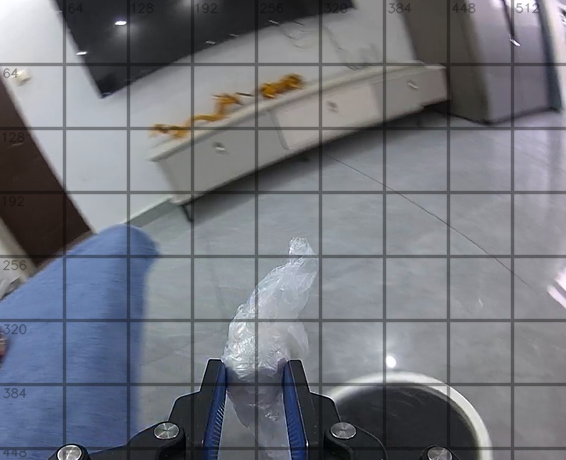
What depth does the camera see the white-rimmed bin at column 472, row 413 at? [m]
0.28 meters
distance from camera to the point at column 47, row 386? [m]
0.23 meters
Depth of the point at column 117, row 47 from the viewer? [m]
1.34 meters
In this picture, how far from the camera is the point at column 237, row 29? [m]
1.51 meters
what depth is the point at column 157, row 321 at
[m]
1.03 meters
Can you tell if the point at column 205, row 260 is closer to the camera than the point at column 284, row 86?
yes
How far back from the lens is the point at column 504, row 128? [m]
1.56 meters
